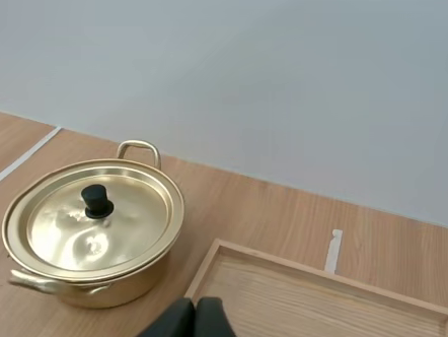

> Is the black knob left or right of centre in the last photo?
left
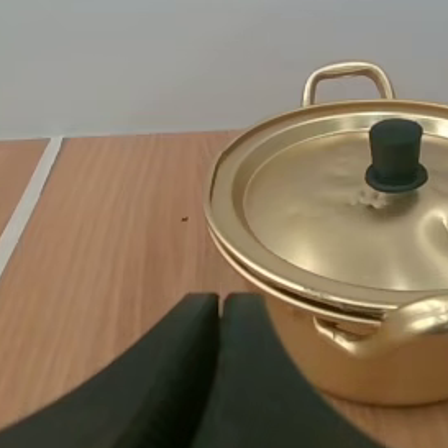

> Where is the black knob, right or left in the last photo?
right
